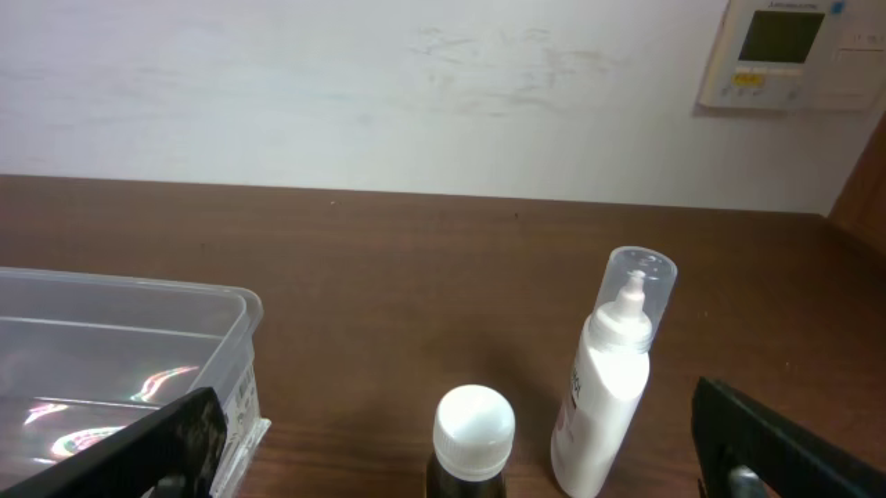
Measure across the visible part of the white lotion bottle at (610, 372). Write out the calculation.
Physical span ~ 3.4 cm
Edge pixels: (575, 363), (646, 383)
Apparent span = sqrt((646 - 575)**2 + (383 - 363)**2) = 74 px
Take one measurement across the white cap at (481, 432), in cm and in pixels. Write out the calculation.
Physical span ~ 2.9 cm
Edge pixels: (434, 432), (514, 432)
Apparent span = 514 - 434 = 80 px
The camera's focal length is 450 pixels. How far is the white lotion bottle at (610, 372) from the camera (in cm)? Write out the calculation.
Depth = focal length * physical span / apparent span = 450 * 3.4 / 74 = 20.7 cm
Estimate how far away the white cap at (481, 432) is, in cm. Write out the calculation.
Depth = focal length * physical span / apparent span = 450 * 2.9 / 80 = 16.3 cm
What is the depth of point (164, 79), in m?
0.569
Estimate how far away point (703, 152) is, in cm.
62.0
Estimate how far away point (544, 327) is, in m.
0.387
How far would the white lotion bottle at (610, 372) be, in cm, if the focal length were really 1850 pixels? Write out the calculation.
Depth = focal length * physical span / apparent span = 1850 * 3.4 / 74 = 85.0 cm
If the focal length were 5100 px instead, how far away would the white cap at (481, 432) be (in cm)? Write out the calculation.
Depth = focal length * physical span / apparent span = 5100 * 2.9 / 80 = 184.9 cm
